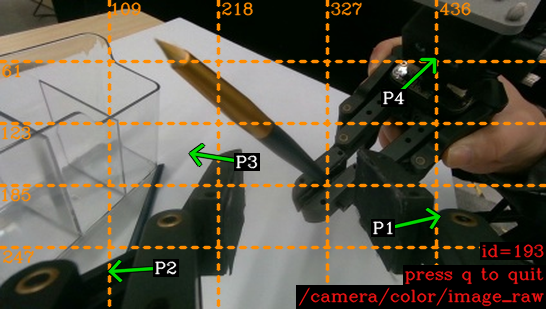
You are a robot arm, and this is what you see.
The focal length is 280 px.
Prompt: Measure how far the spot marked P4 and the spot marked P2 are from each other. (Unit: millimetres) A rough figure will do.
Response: 163

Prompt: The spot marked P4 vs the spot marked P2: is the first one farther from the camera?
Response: yes

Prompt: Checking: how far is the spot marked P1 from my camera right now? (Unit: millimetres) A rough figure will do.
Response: 68

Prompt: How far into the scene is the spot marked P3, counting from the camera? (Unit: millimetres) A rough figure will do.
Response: 278

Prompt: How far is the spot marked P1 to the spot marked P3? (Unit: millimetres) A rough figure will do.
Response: 243

